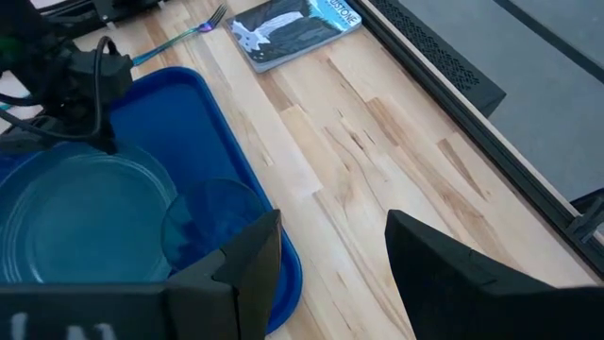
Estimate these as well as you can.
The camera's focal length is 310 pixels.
- measured depth of point (268, 248): 8 cm.
- pixel of the fork: (189, 30)
